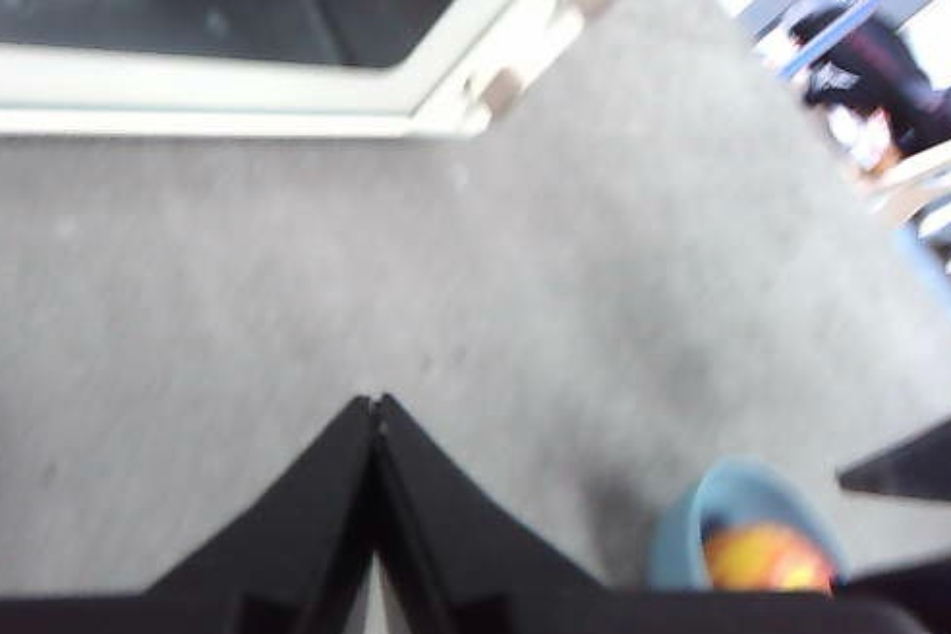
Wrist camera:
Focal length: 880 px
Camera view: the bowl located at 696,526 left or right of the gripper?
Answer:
Right, that's it.
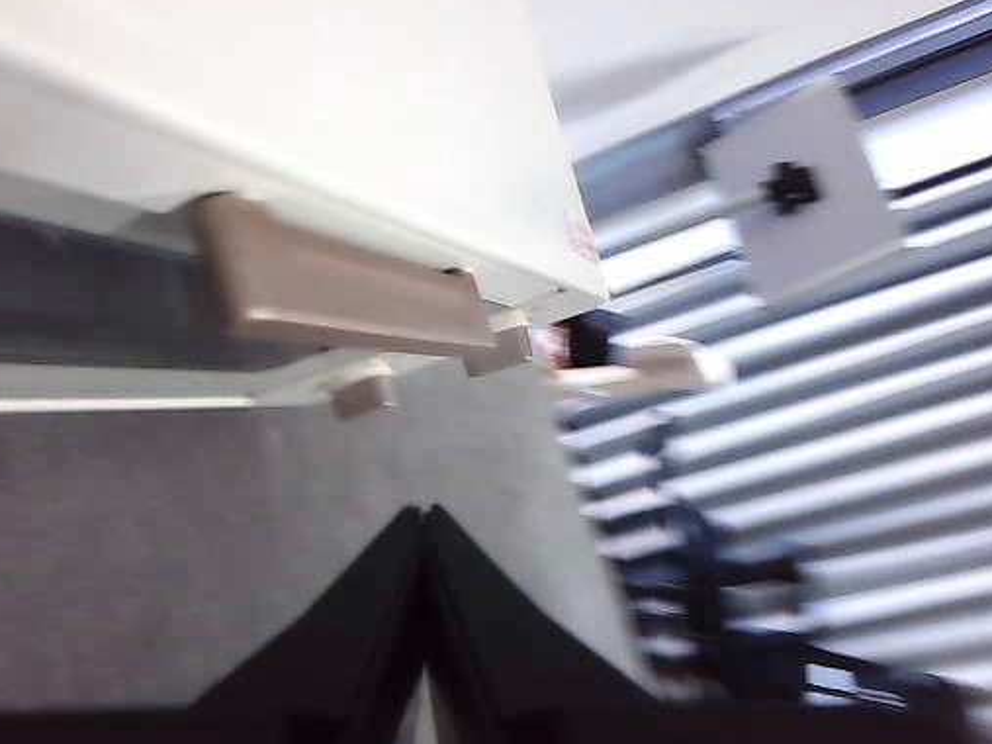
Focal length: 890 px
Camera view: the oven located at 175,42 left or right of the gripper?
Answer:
Left, that's it.
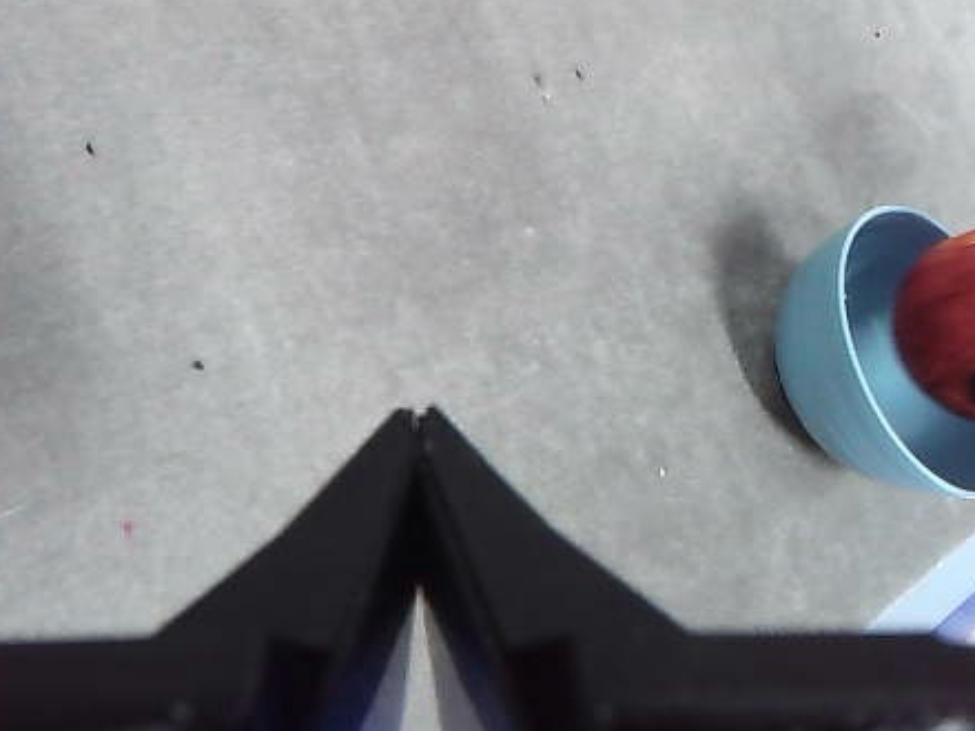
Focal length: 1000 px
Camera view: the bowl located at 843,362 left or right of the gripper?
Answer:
Right, that's it.
